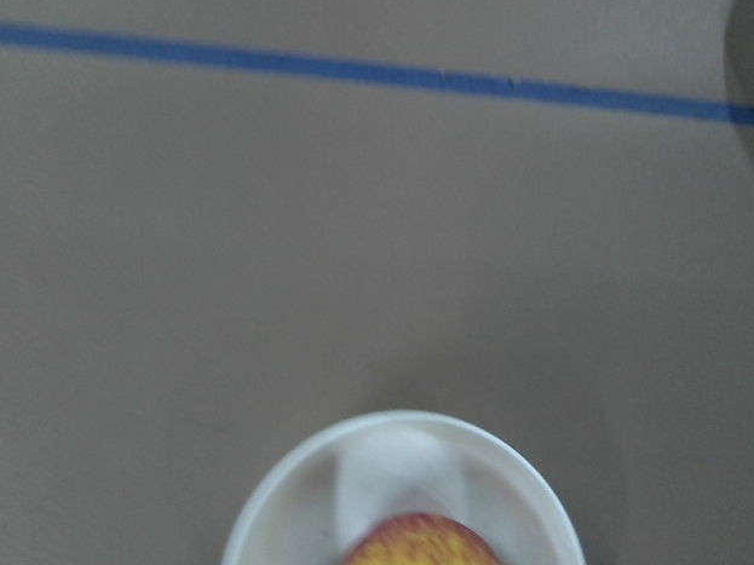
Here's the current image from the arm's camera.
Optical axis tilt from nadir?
8 degrees
